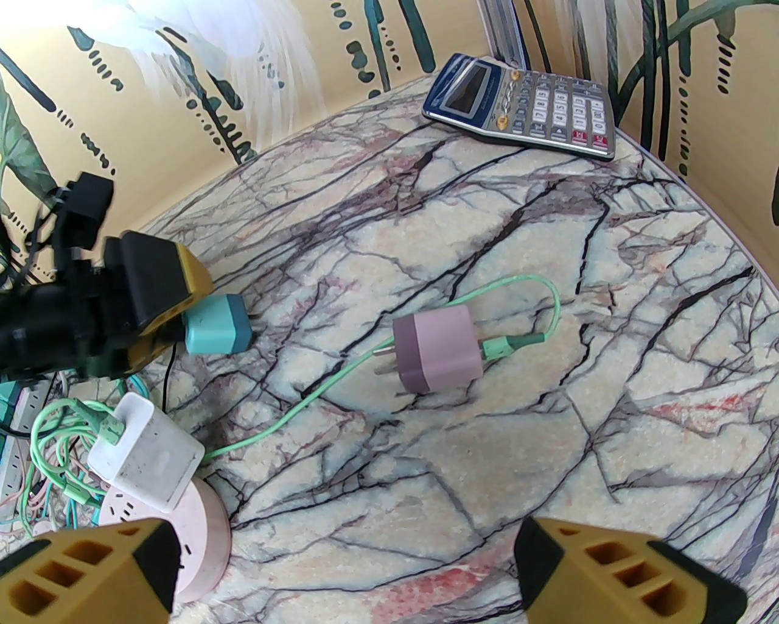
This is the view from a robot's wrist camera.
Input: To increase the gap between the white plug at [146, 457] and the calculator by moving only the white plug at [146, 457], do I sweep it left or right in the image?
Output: left
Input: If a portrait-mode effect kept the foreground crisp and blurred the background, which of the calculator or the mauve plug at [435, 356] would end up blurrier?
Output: the calculator
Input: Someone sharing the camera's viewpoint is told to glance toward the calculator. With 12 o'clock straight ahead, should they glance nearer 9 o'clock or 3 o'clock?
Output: 3 o'clock
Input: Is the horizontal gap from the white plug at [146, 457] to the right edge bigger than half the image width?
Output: yes
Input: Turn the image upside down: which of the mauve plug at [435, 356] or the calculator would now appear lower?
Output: the calculator
